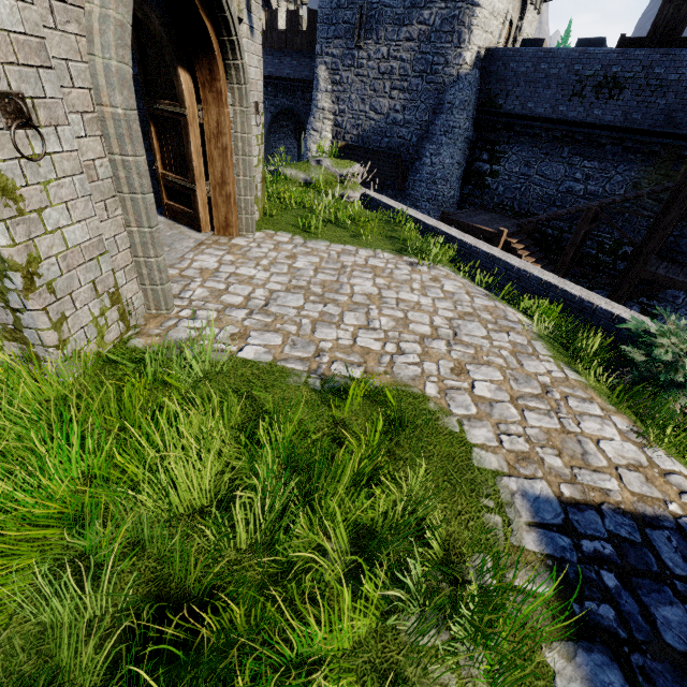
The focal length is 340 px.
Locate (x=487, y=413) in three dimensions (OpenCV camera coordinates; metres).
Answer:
(1.55, 0.75, 3.68)

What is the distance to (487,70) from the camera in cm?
1756

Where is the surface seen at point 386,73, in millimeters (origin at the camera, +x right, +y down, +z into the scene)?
(2413, -14982, 19062)

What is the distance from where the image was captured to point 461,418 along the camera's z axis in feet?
11.8

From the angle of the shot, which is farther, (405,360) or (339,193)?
(339,193)

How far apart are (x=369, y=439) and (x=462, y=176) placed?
21.9 meters

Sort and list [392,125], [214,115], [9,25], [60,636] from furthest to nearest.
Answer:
[392,125] > [214,115] > [9,25] > [60,636]

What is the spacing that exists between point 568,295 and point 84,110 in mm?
7997

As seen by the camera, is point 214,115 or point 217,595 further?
point 214,115

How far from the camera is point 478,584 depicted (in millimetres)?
2363

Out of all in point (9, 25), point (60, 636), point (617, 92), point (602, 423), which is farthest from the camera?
point (617, 92)

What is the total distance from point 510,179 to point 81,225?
2113cm

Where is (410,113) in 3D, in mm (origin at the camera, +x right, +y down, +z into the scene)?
(3745, -12851, 19172)

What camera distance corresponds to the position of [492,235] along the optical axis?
15359 mm

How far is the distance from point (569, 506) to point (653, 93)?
62.2 feet

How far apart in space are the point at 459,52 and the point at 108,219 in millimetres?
20141

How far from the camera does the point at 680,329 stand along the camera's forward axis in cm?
456

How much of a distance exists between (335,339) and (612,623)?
137 inches

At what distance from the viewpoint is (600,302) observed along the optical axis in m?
6.66

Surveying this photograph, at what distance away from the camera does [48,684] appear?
1741 millimetres

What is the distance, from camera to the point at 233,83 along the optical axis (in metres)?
5.72

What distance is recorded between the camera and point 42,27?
257 cm
